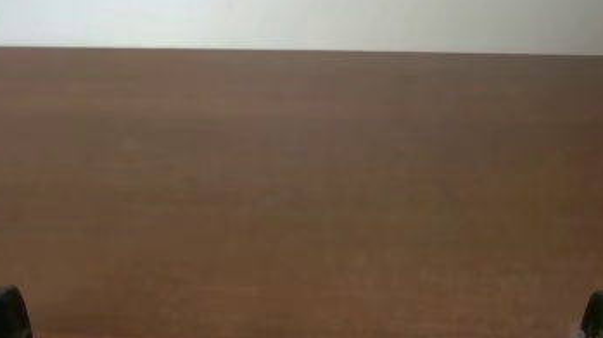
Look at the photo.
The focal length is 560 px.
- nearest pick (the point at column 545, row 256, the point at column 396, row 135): the point at column 545, row 256
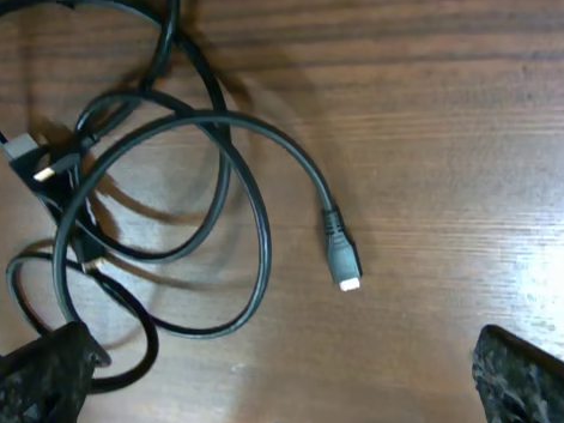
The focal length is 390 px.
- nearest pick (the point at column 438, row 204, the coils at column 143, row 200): the point at column 438, row 204
